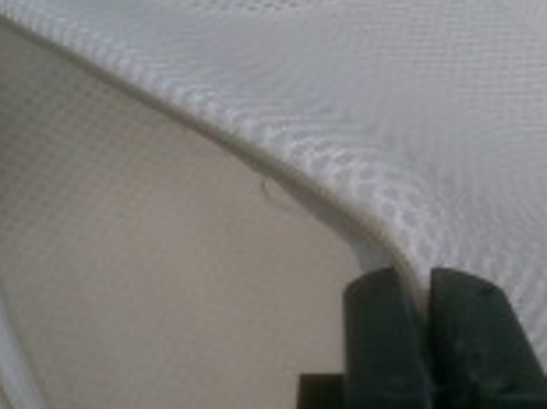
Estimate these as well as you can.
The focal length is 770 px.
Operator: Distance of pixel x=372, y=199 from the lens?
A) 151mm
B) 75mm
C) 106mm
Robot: C)
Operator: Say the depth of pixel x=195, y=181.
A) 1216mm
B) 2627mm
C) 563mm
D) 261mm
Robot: D)
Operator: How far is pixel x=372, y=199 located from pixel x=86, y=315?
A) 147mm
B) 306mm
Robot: A)
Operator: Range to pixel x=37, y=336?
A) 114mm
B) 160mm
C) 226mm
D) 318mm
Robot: C)
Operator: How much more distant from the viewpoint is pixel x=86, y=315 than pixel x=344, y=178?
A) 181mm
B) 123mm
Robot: B)
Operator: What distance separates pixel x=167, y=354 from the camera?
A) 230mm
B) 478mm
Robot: A)
